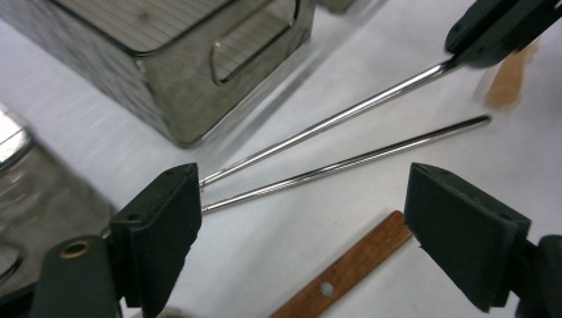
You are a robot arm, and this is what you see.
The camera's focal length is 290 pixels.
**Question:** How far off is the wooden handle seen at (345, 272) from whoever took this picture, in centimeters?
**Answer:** 14.2 centimeters

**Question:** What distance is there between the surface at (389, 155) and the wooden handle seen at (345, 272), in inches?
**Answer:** 3.3 inches

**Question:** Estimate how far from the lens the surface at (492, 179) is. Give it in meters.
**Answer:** 0.182 meters

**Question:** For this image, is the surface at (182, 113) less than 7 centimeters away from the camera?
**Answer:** No

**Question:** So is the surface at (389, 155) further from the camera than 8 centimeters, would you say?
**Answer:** Yes

